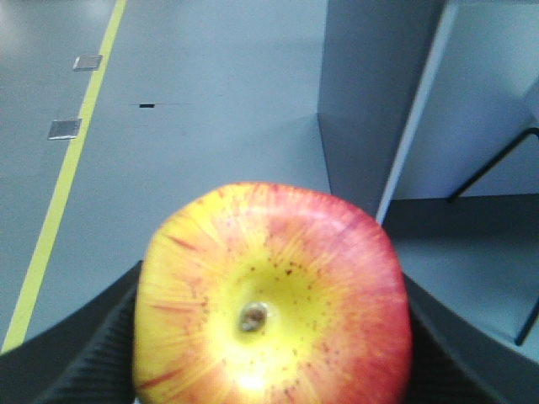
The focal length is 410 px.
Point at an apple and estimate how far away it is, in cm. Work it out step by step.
Position in the image: (272, 300)
Opposite edges: (137, 293), (405, 293)
Size in the image = 405 - 137 = 268 px
Real size ≈ 6.4 cm
Depth = focal length * real size / size in the image = 410 * 6.4 / 268 = 9.8 cm
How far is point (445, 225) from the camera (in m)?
1.443
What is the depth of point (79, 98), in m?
1.858
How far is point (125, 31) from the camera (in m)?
2.181
